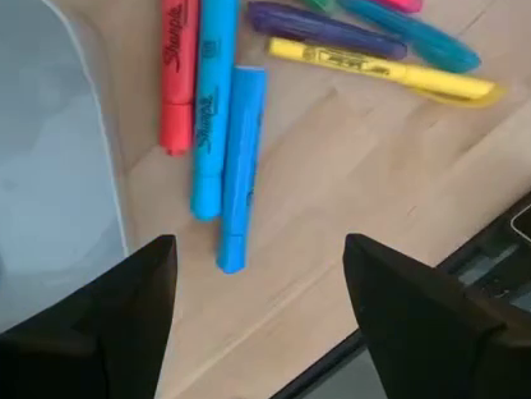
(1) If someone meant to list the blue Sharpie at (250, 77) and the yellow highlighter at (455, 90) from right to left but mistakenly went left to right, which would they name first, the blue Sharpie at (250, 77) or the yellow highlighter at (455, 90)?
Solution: the blue Sharpie
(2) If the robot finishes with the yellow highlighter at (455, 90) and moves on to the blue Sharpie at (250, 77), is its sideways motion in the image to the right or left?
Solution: left
